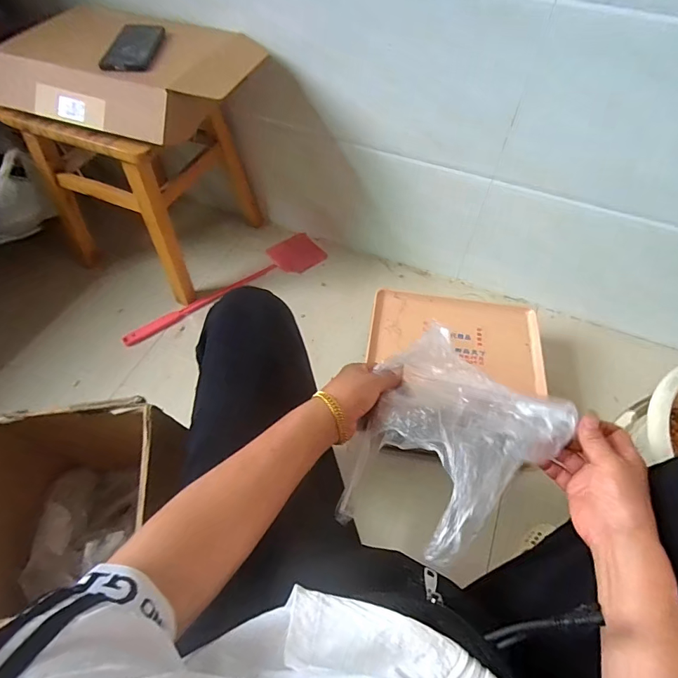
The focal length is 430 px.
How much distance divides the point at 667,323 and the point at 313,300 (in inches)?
31.57

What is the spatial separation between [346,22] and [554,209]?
1.756 ft

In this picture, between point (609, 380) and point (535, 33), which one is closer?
point (535, 33)

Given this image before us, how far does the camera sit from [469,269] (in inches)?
41.12

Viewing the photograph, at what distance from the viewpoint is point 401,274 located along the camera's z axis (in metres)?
1.09

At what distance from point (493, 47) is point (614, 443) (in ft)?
2.08

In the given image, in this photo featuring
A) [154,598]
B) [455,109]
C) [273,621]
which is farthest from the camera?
[455,109]

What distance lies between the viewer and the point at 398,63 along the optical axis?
2.544 feet

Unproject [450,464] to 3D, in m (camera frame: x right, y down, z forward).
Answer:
(0.112, 0.126, 0.431)

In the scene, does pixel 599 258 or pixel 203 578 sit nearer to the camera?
pixel 203 578

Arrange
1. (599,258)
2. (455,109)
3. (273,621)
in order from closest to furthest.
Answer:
(273,621) < (455,109) < (599,258)

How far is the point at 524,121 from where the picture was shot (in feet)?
2.47

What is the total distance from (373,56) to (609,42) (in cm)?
37.6

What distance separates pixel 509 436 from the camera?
0.43m

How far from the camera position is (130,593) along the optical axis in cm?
28.1

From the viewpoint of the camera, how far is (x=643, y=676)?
11.75 inches

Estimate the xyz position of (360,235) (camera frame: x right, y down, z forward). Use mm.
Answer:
(56, -269, 1112)

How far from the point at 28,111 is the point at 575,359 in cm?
117.5

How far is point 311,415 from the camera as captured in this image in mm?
416

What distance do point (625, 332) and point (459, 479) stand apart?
81.2cm

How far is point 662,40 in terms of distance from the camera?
610mm

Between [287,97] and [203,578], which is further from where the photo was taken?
[287,97]

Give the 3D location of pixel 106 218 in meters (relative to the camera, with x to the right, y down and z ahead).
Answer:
(-0.566, -0.293, 1.042)
